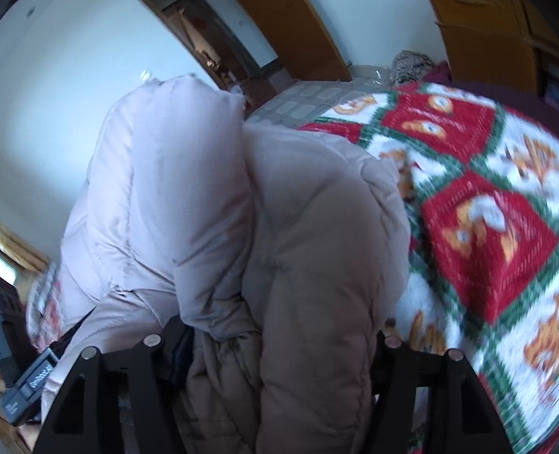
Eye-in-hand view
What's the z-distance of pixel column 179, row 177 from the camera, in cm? 8.5 cm
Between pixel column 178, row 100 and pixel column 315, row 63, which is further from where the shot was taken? pixel column 315, row 63
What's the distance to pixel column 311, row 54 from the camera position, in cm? 166.9 cm
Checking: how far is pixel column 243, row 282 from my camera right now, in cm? 8.7 cm
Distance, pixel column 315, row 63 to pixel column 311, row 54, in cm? 11.0 cm
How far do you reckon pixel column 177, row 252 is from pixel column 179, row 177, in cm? 3.0 cm
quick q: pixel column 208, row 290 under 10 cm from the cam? yes
